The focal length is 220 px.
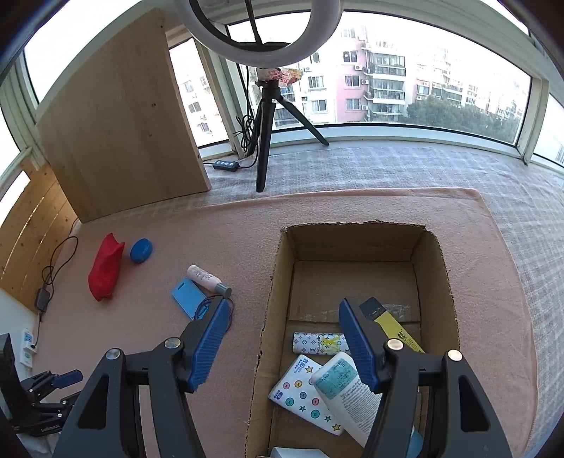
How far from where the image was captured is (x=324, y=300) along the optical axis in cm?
23.3

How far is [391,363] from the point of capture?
0.213ft

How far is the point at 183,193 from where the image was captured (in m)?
0.411

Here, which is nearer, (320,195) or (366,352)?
(366,352)

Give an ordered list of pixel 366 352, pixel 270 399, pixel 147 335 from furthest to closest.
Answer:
pixel 147 335
pixel 270 399
pixel 366 352

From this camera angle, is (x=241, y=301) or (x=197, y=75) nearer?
(x=241, y=301)

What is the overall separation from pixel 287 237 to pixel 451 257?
22.6cm

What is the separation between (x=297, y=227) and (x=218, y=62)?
1.151 feet

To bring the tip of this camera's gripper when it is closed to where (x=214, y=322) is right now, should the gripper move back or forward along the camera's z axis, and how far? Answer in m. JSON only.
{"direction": "back", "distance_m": 0.037}

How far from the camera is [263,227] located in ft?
1.047

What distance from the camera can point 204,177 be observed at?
0.387m

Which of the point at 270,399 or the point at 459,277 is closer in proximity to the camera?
the point at 270,399

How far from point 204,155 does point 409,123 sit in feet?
1.688

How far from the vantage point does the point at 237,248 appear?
0.305 m

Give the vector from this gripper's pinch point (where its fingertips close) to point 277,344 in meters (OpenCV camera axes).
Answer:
(-0.006, 0.060, 0.065)

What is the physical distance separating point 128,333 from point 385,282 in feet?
1.208

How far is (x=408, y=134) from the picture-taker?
1.315ft

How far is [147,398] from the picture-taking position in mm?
189

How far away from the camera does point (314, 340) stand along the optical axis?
0.659 feet

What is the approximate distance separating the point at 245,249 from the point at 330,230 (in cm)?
12.8

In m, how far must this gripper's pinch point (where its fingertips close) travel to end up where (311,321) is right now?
0.107

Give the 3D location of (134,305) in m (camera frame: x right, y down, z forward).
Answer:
(-0.238, 0.098, 0.278)

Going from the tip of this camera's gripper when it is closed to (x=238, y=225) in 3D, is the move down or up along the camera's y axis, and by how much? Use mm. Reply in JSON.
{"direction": "up", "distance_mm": 66}

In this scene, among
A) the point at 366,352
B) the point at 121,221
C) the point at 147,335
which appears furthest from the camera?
the point at 121,221

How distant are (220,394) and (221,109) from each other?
1.551ft

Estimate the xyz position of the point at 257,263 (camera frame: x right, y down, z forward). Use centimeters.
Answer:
(-3.4, 2.5, 28.3)

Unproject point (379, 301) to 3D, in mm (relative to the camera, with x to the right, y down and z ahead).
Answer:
(107, 64, 218)
